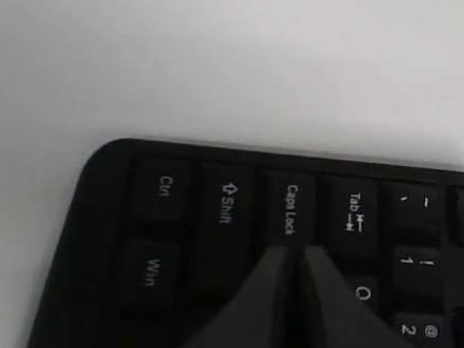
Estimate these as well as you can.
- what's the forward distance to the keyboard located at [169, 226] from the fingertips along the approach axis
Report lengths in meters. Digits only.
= 0.033
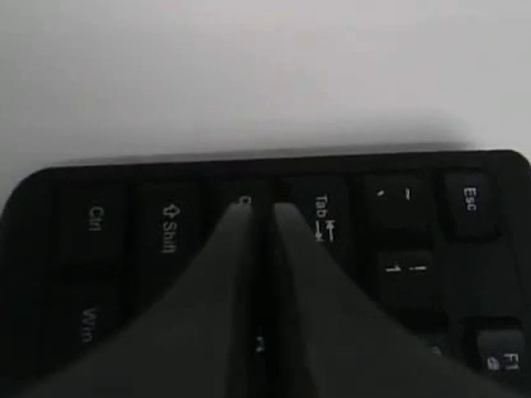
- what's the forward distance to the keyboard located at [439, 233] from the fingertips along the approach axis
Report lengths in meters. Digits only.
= 0.035
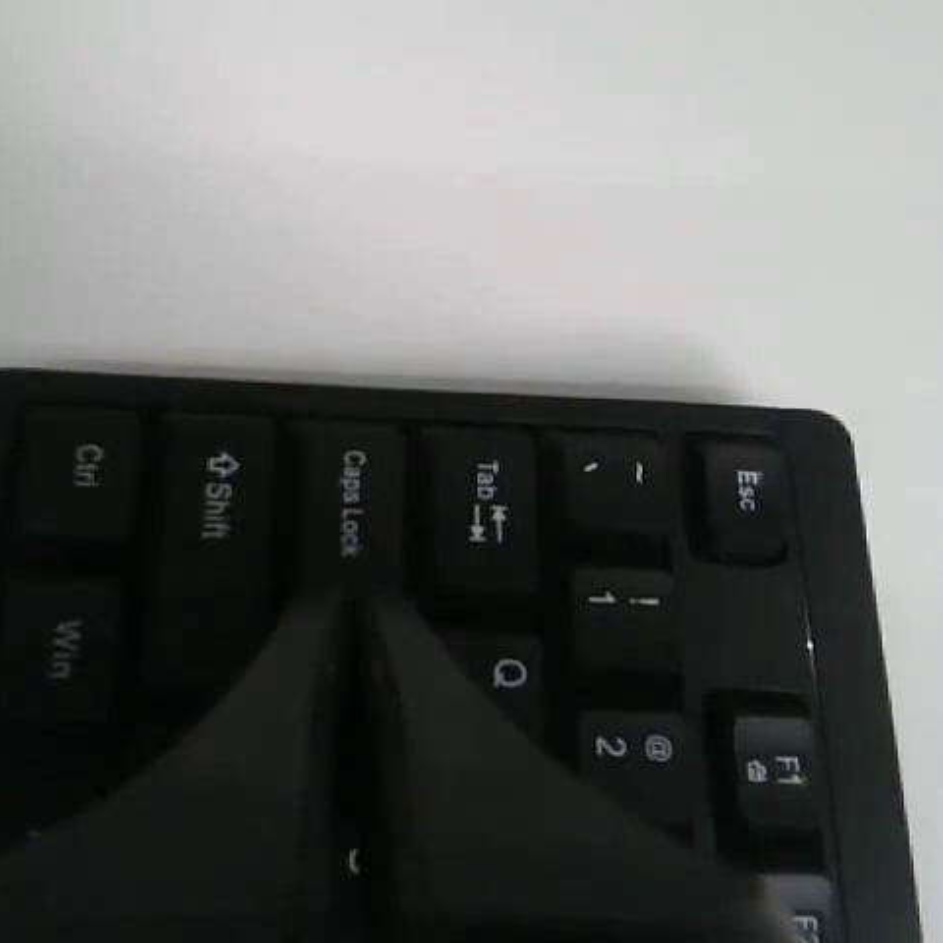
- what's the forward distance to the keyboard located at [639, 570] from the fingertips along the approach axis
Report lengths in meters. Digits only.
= 0.020
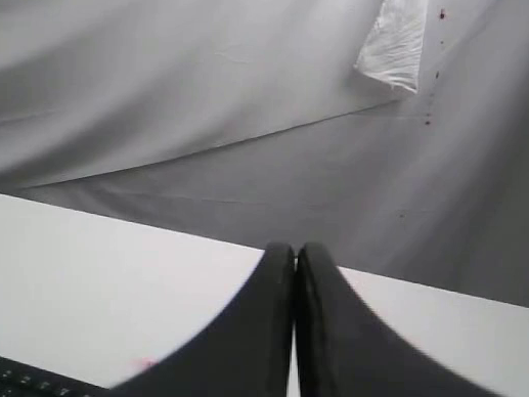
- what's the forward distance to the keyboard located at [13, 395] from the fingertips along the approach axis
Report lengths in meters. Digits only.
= 0.241
